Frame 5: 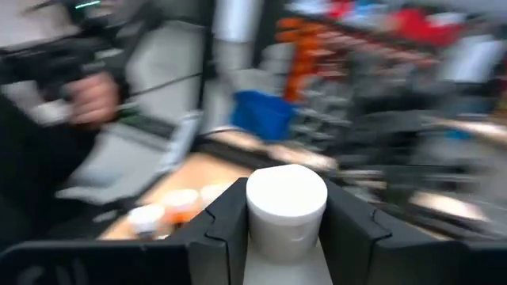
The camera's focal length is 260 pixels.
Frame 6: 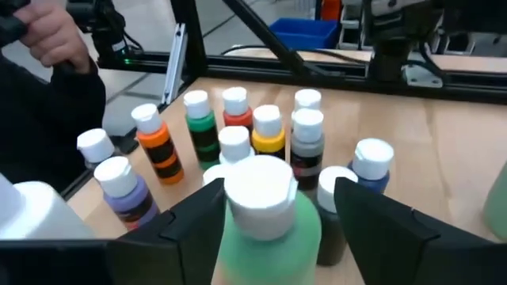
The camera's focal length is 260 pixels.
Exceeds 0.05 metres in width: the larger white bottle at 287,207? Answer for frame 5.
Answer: nope
